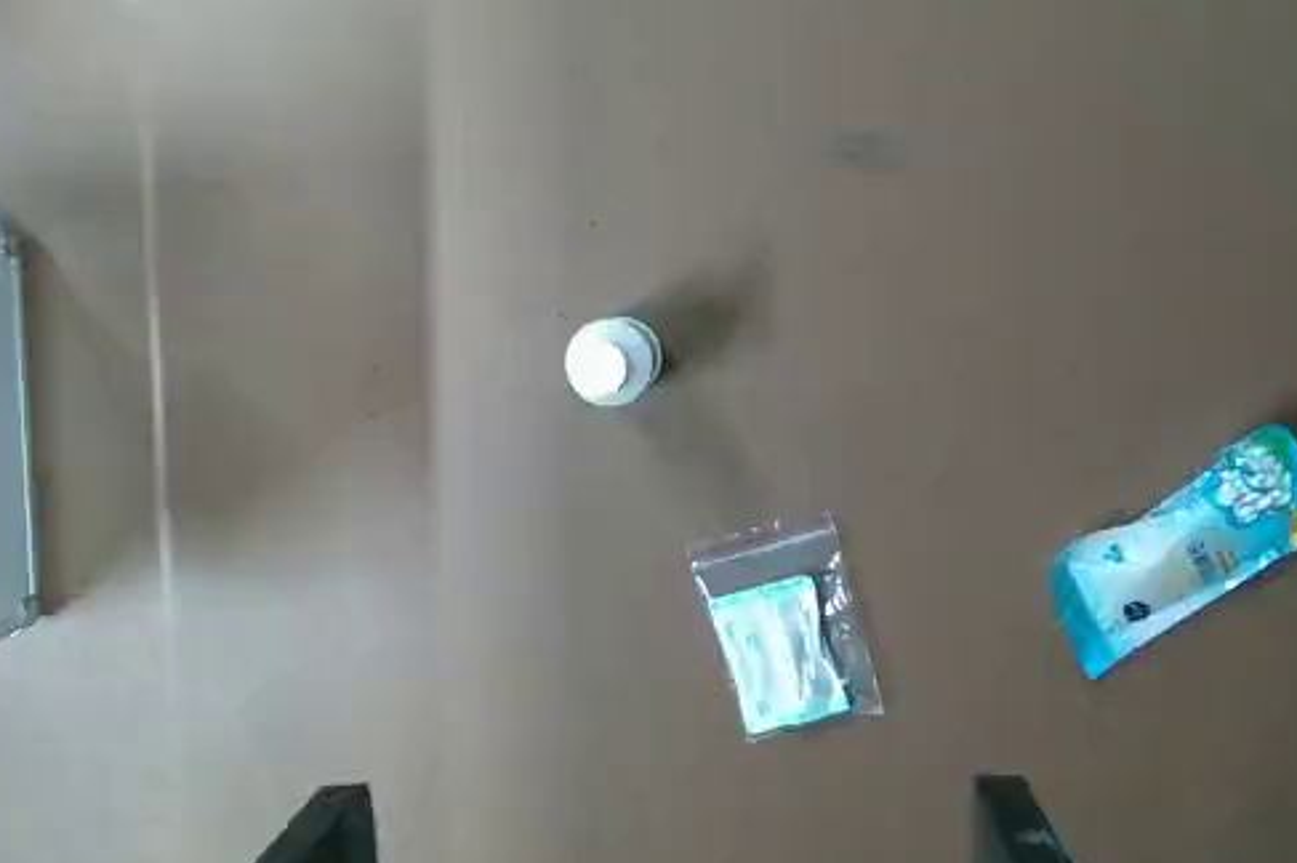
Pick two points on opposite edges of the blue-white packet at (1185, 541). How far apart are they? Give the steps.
Actual span ≈ 6.5 cm
Edge pixels: (1161, 501), (1217, 595)
Span in the image = √((1217 - 1161)² + (595 - 501)²) = 109 px
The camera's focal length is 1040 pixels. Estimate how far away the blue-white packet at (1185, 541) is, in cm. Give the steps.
Depth = focal length × actual span / span in the image = 1040 × 6.5 / 109 = 62.0 cm
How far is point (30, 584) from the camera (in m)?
0.62
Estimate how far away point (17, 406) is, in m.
0.60
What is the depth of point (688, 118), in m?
0.59
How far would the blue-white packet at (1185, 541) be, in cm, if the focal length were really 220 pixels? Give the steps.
Depth = focal length × actual span / span in the image = 220 × 6.5 / 109 = 13.1 cm
